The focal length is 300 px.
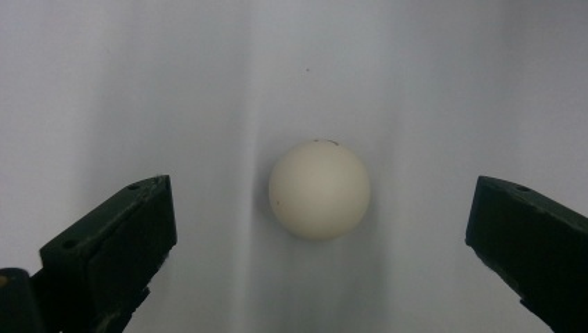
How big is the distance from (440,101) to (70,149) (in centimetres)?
18.6

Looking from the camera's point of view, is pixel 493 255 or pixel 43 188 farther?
pixel 43 188

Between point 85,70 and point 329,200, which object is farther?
point 85,70

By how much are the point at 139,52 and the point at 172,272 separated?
0.369 ft

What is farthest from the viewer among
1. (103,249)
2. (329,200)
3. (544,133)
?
(544,133)

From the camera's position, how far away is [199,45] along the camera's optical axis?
151mm

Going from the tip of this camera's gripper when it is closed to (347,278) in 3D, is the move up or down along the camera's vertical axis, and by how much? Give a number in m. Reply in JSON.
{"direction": "down", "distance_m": 0.045}

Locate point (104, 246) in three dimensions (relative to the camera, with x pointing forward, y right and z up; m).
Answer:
(0.060, -0.038, -0.016)

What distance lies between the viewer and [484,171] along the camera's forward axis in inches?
5.47

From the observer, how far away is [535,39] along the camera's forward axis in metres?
0.140

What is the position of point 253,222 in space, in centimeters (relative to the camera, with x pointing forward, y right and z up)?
(14.5, -2.0, -2.7)

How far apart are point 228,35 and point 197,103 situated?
1.48 inches

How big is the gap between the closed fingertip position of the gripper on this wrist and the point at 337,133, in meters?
0.040

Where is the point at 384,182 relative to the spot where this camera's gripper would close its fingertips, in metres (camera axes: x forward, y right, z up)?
(0.028, 0.033, 0.000)

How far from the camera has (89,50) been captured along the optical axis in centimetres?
15.5

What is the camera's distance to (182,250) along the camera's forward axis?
0.146 m

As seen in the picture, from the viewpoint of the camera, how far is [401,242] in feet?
0.458

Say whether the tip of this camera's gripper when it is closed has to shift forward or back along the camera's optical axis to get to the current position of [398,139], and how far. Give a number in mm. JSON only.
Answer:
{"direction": "forward", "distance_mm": 29}

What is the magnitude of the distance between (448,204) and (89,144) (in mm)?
179

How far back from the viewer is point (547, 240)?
0.187 ft

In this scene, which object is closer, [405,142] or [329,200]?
[329,200]

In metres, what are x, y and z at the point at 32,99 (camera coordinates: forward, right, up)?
(0.156, -0.137, 0.035)

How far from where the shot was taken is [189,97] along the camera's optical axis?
15.0 centimetres

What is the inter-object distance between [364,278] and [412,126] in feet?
0.244

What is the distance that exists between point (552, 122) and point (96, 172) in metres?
0.221

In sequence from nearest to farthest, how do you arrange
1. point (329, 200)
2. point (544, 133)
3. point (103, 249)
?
point (103, 249) < point (329, 200) < point (544, 133)

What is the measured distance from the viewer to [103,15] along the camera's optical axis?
0.512 feet
